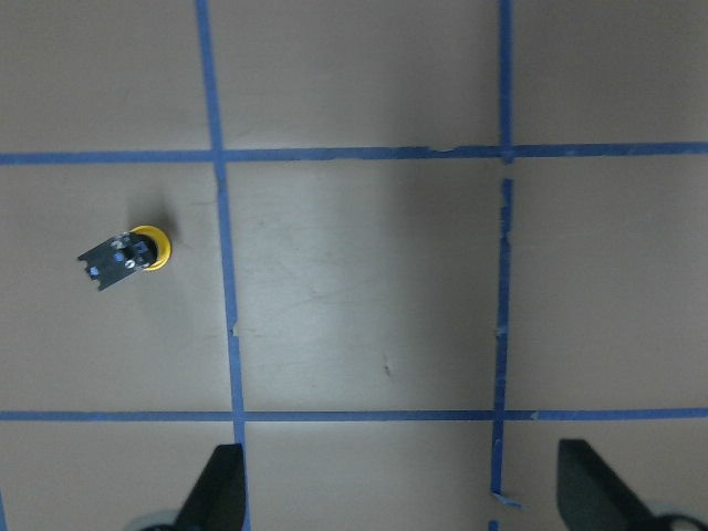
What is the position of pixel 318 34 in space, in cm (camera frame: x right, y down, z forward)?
(-3.1, -18.6, 40.9)

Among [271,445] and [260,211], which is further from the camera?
[271,445]

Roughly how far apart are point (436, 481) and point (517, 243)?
24.0 centimetres

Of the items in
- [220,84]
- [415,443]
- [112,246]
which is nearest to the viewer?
[112,246]

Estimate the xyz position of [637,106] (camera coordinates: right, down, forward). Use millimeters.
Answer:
(230, -132, 420)

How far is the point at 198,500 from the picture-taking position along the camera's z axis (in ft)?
0.377

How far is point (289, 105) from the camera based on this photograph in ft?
1.378

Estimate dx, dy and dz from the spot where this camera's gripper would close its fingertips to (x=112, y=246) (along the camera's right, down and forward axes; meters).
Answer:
(-0.190, -0.073, 0.212)

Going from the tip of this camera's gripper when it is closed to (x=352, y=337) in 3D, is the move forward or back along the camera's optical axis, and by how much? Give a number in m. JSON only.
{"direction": "forward", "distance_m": 0.302}

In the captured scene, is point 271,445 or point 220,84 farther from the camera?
point 271,445

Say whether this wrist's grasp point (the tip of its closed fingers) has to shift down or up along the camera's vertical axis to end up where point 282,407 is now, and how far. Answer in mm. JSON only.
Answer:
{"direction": "down", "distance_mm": 73}

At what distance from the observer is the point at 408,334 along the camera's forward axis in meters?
0.461

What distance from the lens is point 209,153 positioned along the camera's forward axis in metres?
0.428

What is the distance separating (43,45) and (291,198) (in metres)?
0.231

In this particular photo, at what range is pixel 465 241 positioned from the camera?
1.455 ft

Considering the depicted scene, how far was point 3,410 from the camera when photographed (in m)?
0.476

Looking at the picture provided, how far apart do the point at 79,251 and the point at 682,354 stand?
0.545 meters

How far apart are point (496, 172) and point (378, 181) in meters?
0.099

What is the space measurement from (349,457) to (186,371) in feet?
0.565

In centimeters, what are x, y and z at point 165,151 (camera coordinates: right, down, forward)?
(-16.0, -9.7, 42.7)

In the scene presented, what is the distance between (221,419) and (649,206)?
0.425 m

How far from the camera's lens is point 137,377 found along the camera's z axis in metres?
0.470

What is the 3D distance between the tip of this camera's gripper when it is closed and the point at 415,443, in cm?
34.4

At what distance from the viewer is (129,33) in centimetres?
40.8

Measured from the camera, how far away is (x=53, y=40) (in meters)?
0.409

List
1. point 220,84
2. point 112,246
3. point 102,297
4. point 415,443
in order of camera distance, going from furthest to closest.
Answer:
point 415,443, point 102,297, point 220,84, point 112,246
